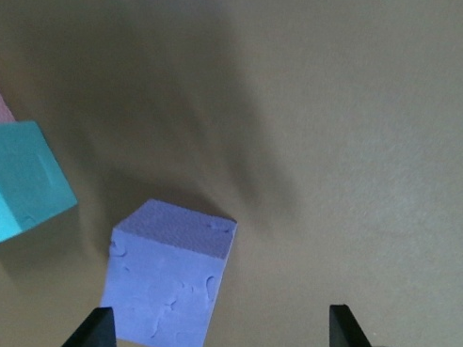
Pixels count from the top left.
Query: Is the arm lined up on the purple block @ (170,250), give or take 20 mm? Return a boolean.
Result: false
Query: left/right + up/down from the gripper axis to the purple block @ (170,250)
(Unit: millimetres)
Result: left by 28 mm; up by 21 mm
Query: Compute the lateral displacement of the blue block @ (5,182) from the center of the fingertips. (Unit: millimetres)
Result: left by 118 mm
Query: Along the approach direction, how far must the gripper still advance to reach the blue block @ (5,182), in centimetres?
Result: 3.7 cm
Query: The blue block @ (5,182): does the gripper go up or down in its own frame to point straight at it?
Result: up
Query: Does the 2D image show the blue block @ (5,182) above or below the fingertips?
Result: above
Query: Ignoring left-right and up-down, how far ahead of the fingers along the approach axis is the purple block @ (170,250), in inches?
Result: 0.9 in
